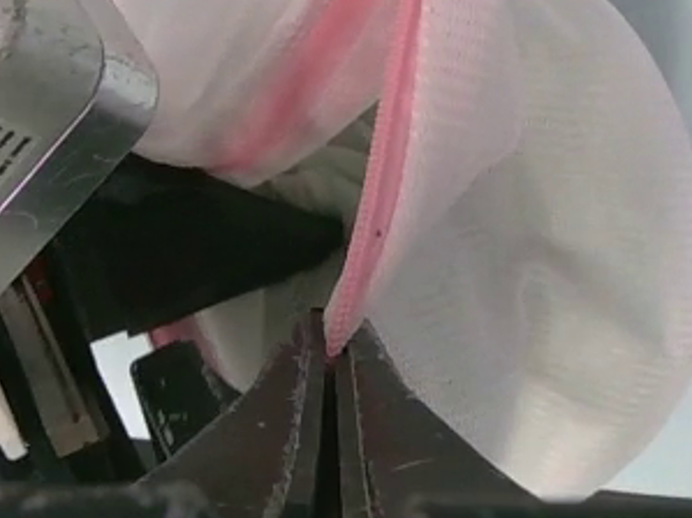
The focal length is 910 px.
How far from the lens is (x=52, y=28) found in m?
0.103

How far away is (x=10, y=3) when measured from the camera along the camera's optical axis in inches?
3.81

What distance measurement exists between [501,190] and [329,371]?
9.0cm

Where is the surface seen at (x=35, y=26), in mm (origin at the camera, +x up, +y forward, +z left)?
(26, 100, 35)

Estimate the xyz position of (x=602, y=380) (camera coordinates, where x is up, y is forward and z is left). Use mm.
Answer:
(-29, 215, -61)

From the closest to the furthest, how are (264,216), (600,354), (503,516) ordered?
(503,516), (600,354), (264,216)

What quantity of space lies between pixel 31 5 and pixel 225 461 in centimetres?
5.4

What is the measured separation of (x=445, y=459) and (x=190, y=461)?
0.080 ft

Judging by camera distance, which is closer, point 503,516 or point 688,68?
point 503,516

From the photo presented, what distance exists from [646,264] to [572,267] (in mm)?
16

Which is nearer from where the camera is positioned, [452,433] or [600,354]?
[452,433]

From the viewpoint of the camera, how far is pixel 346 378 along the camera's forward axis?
0.372 ft

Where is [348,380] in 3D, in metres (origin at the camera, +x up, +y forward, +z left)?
(-0.015, 0.112, 0.000)

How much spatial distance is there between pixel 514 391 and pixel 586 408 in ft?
0.059

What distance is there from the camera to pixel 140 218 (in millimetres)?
215

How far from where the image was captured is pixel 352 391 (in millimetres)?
108

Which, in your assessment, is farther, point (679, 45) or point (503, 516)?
point (679, 45)

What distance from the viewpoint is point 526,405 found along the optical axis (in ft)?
0.710

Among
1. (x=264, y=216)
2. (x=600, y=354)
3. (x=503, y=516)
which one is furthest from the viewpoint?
(x=264, y=216)

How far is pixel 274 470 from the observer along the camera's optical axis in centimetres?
8.5

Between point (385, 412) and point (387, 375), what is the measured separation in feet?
0.046

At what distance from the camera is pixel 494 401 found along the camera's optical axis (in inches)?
8.40

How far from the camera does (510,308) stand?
0.683ft
